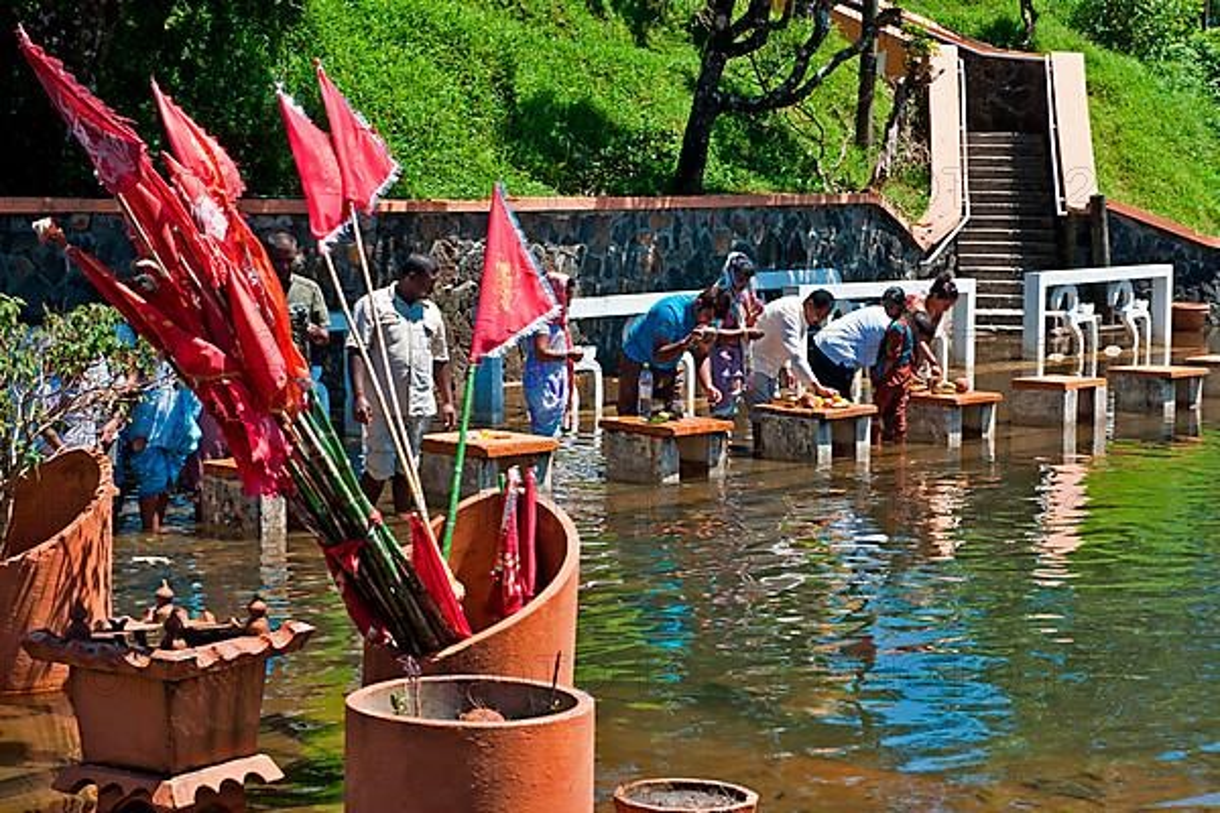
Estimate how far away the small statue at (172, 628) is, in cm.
846.1
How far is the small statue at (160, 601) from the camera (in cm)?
872.7
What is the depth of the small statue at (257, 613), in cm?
843.0
